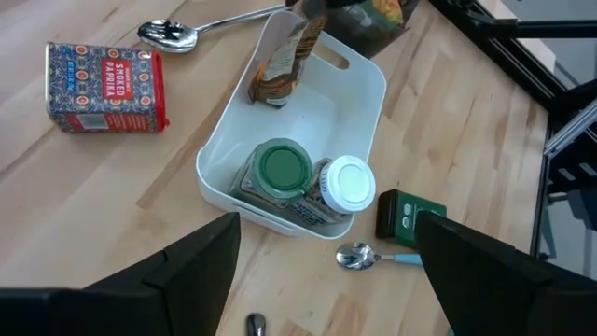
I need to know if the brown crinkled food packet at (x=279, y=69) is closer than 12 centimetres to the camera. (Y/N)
N

